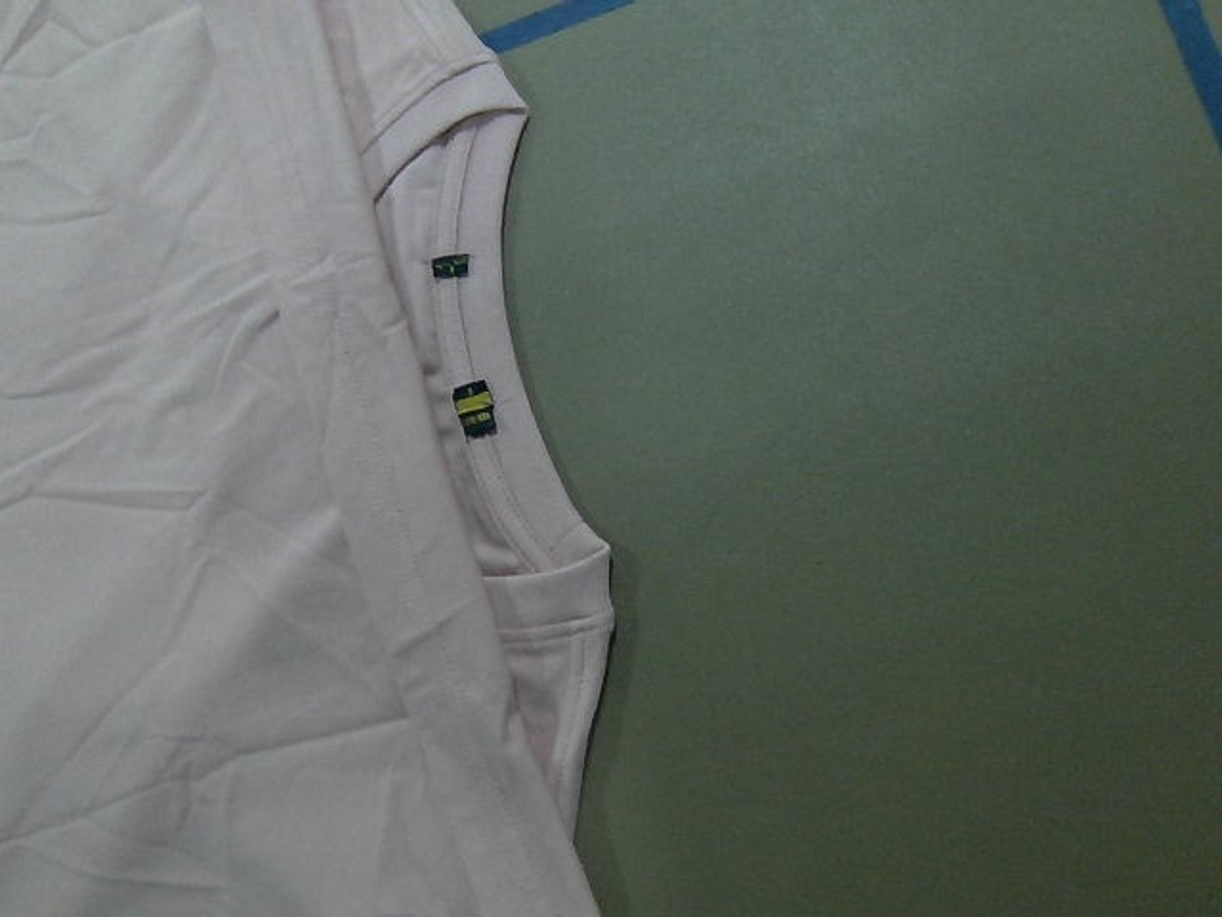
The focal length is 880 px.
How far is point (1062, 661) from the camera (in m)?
0.242
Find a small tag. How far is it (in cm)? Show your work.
Position in the image: (472, 400)
Edges: (467, 384), (484, 434)
Span in pixels = sqrt((484 - 467)^2 + (434 - 384)^2) = 53 px
Physical span ≈ 1.8 cm
Depth = focal length * physical span / span in pixels = 880 * 1.8 / 53 = 29.9 cm
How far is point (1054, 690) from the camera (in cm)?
24.1
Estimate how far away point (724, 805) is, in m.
0.254
